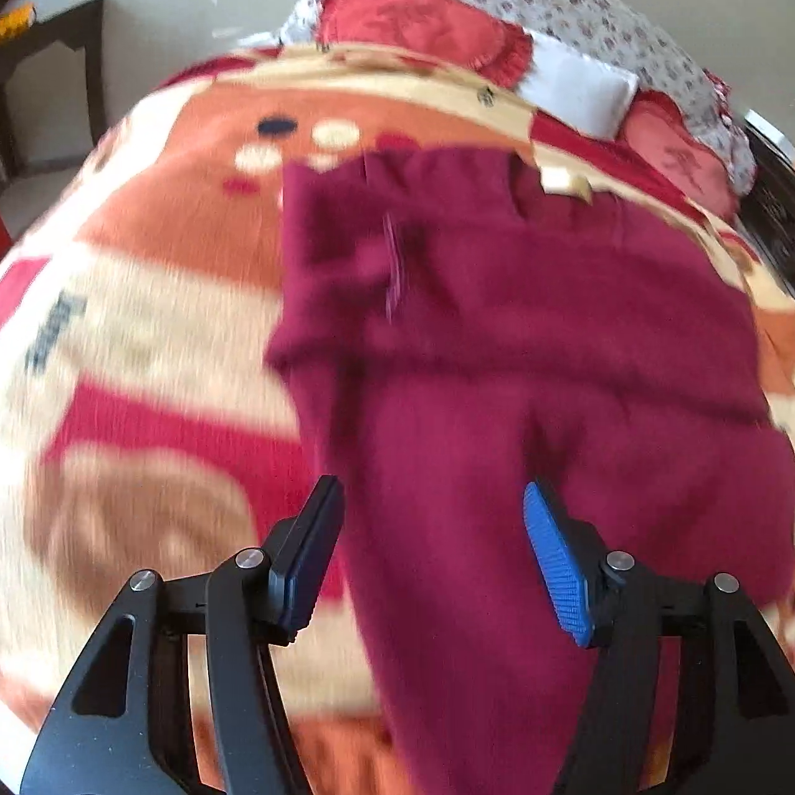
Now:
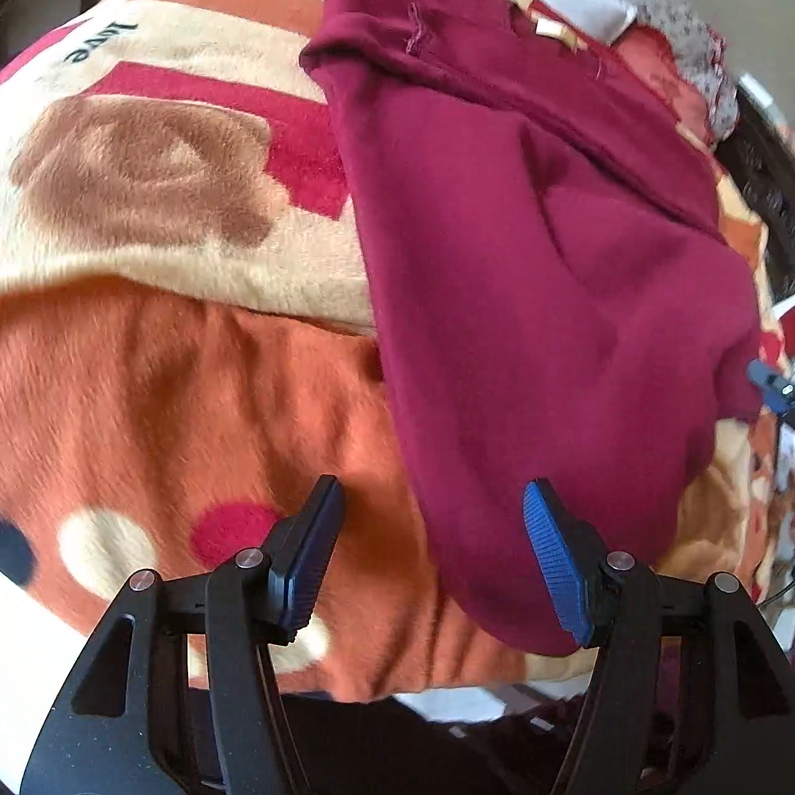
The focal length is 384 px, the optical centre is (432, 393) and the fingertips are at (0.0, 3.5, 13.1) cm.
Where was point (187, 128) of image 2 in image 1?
[175, 511]
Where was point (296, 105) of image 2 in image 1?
[272, 453]
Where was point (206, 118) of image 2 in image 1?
[189, 496]
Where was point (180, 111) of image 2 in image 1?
[162, 484]
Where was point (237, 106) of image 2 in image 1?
[212, 459]
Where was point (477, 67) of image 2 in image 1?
[473, 309]
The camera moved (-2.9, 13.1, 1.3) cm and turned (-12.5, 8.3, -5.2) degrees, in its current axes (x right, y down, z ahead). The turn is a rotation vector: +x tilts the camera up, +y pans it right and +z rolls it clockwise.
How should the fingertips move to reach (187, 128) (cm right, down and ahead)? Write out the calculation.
Match in image 1: (175, 511)
Lens distortion: too large to triangulate
Depth by eye ≈ 11.4 cm
Right of the camera ≈ -10.9 cm
Down from the camera ≈ -11.8 cm
Offset = (right, down, depth) − fingertips = (-10.9, -11.8, 11.4) − (0.0, 3.5, 13.1) = (-10.9, -15.3, -1.7) cm
Between the fingers? no
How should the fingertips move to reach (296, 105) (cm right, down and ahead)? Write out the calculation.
Match in image 1: (272, 453)
Lens distortion: too large to triangulate
Depth by eye ≈ 14.9 cm
Right of the camera ≈ -7.1 cm
Down from the camera ≈ -15.0 cm
Offset = (right, down, depth) − fingertips = (-7.1, -15.0, 14.9) − (0.0, 3.5, 13.1) = (-7.1, -18.5, 1.8) cm
Between the fingers? no
